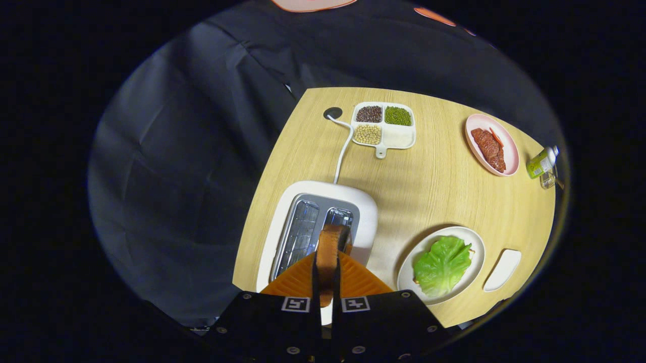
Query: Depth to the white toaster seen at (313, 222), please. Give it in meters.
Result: 0.192
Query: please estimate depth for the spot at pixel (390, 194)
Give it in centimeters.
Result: 32.8
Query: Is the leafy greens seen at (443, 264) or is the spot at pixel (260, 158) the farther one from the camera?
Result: spot at pixel (260, 158)
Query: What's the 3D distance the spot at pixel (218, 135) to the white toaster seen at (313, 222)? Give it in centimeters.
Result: 64.2
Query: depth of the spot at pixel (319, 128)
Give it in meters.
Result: 0.439
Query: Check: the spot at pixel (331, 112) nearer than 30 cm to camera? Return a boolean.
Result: false
